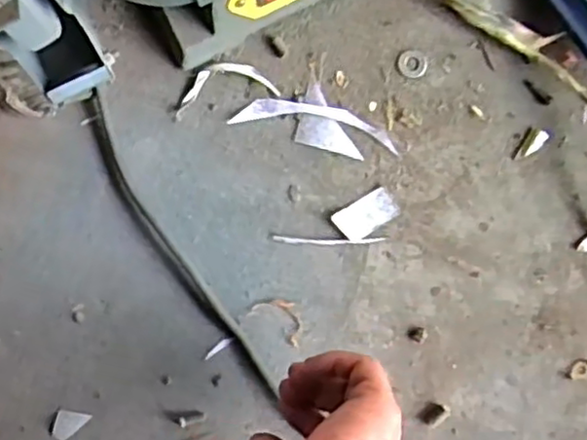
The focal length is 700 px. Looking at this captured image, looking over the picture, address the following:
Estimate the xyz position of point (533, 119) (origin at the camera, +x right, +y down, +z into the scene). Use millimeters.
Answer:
(176, -74, 514)

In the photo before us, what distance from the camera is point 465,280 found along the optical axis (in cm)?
51.3

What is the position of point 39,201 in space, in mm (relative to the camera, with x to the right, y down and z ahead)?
(-187, -13, 510)

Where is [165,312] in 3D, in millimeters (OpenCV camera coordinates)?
(-94, 68, 507)

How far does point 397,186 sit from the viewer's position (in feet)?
1.684

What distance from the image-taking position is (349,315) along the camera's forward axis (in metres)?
0.509

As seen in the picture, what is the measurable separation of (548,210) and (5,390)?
1.369 ft

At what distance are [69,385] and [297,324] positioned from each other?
172 millimetres

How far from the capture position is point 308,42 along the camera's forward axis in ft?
1.689

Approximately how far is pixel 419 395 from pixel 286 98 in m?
0.236

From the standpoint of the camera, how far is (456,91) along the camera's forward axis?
514 mm

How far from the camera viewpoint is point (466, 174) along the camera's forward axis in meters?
0.513

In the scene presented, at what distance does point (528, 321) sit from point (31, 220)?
1.219 feet

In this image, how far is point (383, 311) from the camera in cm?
50.8

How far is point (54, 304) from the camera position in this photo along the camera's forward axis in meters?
0.507

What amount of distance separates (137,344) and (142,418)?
0.175ft

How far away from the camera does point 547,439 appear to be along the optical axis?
50.1cm

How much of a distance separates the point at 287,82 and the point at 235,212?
103mm
